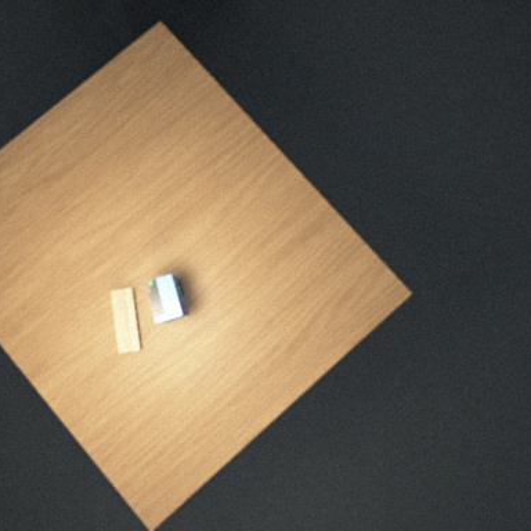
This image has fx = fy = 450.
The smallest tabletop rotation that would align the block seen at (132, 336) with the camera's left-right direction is 80 deg.
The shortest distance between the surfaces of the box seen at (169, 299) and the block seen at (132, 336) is 49mm.
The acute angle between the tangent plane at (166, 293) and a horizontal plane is 1 deg.
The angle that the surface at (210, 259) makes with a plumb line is 90 deg.
